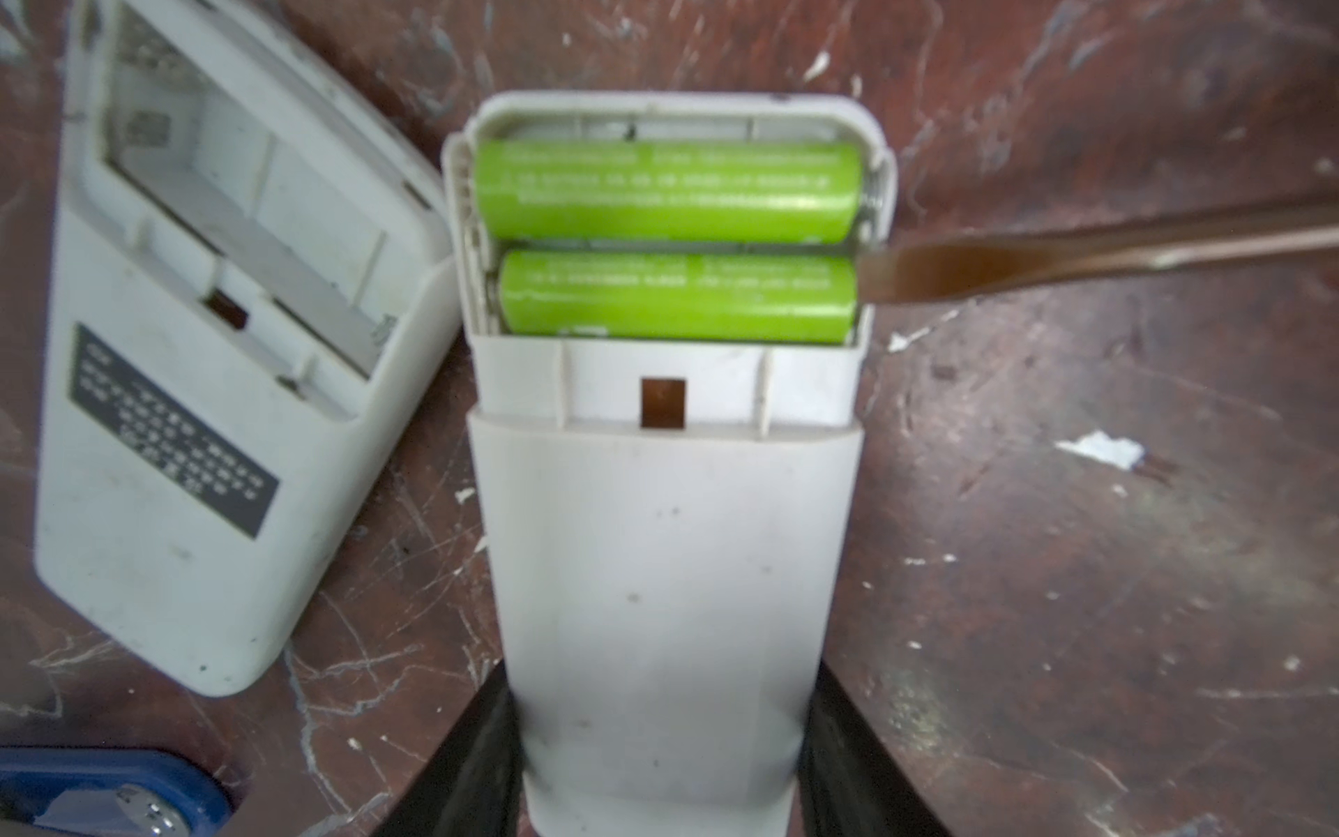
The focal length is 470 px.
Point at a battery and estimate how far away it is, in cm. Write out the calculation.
Pixel: (583, 294)
Endpoints: (497, 290), (856, 300)
Span in the image = √((856 − 497)² + (300 − 290)²) = 359 px
Actual span ≈ 4.6 cm
Distance from the camera = focal length × actual span / span in the image = 470 × 4.6 / 359 = 6.0 cm
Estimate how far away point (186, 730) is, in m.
0.16
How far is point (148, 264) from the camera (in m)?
0.07
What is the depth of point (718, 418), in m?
0.06
